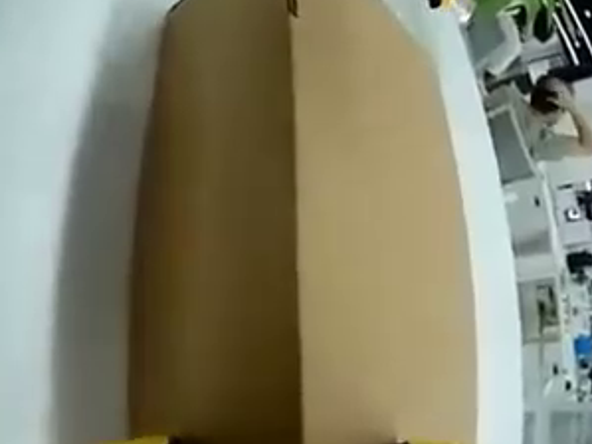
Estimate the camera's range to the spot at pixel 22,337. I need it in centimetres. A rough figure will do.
11 centimetres
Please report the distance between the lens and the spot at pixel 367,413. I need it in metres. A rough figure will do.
0.10 metres
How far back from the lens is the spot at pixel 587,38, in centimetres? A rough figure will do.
398 centimetres
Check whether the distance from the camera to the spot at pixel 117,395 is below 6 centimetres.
No
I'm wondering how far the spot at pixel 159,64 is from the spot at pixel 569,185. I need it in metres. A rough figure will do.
5.63 metres
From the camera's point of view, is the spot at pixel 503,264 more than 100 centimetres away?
No
